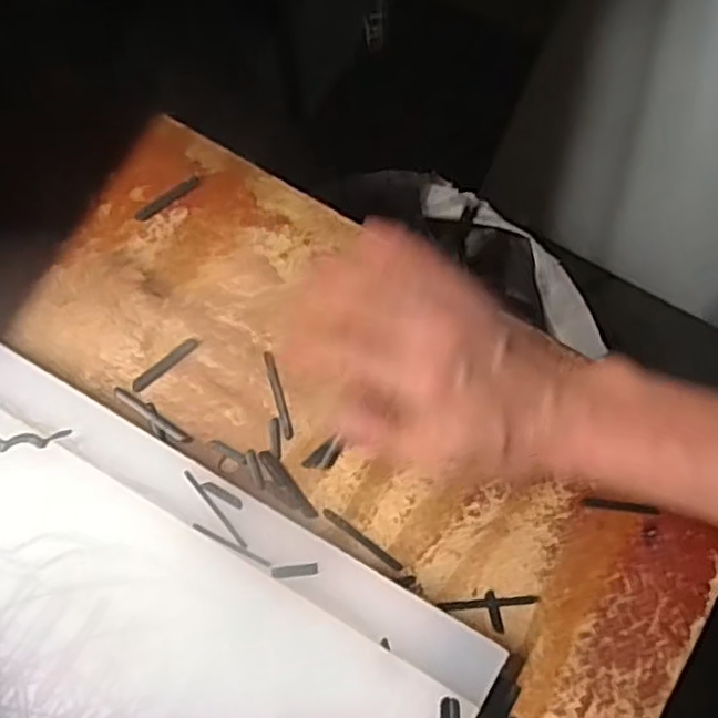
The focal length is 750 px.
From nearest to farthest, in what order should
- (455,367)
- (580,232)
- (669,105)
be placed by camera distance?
(455,367) → (669,105) → (580,232)

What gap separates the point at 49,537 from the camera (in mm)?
356

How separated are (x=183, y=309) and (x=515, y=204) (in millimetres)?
1142

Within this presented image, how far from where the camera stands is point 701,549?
1.302 feet

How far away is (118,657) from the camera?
33.9 cm

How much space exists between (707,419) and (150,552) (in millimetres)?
265

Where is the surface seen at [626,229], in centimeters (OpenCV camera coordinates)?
(47.0, -22.6, 132.0)

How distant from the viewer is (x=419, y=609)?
14.23 inches

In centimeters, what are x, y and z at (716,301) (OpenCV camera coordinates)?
(63.5, -10.1, 132.9)

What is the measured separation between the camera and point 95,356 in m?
0.42

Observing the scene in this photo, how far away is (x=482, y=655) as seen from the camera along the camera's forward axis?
1.167ft

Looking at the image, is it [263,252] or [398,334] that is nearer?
[398,334]

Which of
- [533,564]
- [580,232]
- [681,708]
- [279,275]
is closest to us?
[533,564]

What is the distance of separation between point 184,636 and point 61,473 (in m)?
0.10

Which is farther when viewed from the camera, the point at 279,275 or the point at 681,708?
the point at 681,708

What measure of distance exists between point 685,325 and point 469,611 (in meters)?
1.12

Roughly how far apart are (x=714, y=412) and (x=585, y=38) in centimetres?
105.9

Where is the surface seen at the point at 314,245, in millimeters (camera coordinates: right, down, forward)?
(-26, -65, 436)

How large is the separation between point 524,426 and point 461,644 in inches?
4.38

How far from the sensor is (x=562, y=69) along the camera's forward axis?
1.27 m

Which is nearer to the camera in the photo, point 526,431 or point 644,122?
point 526,431

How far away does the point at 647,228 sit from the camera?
1.31m

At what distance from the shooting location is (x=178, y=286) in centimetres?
42.9
